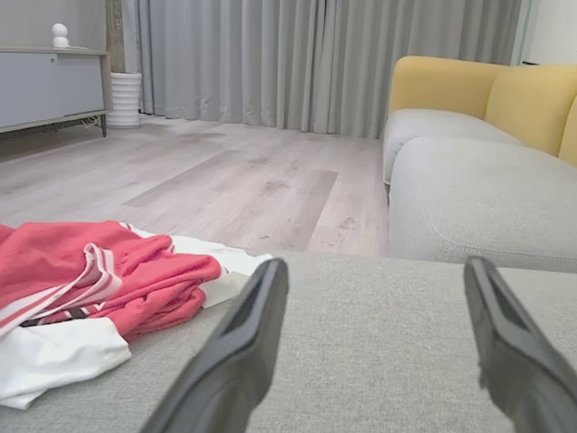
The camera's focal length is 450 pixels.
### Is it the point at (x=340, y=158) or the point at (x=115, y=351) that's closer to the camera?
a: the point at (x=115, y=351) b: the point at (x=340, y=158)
a

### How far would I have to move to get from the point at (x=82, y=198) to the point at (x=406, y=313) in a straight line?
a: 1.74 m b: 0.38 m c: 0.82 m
a

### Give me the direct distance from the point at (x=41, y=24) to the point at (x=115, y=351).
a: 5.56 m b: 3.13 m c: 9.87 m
b

